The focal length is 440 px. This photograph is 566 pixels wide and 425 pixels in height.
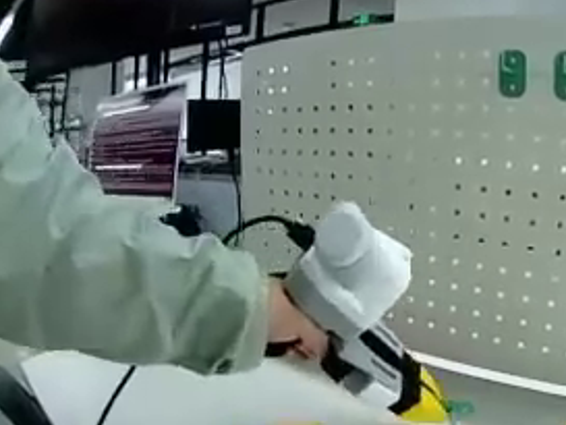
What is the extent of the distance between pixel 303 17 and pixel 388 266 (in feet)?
14.933

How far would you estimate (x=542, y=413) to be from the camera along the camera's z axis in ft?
1.070

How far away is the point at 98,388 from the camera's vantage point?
0.451 metres

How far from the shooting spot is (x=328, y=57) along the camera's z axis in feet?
1.569

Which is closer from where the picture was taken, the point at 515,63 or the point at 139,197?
the point at 515,63

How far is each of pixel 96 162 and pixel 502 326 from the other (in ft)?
3.020

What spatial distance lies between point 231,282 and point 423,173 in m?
0.237

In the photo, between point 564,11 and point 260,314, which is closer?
point 260,314

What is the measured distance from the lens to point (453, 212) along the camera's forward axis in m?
0.401

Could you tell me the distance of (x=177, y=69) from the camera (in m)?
5.820

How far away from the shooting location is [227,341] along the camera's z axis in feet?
0.895

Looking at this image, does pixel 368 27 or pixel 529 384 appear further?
pixel 368 27

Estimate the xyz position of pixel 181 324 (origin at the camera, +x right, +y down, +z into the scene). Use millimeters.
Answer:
(-68, 68, 269)

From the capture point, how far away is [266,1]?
4637 mm

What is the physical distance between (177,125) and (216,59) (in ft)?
15.865

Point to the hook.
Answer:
(455, 417)

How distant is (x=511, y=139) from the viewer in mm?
348

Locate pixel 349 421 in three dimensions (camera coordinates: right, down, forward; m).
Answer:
(0.051, 0.192, 0.371)
